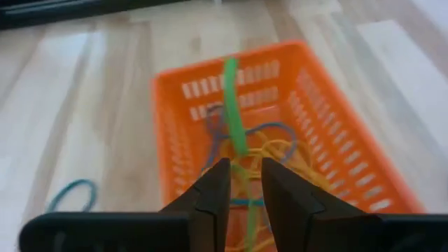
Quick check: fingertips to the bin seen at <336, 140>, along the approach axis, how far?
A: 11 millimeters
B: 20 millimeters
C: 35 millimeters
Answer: C: 35 millimeters
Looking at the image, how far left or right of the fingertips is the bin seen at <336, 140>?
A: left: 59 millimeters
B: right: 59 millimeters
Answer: B: right: 59 millimeters
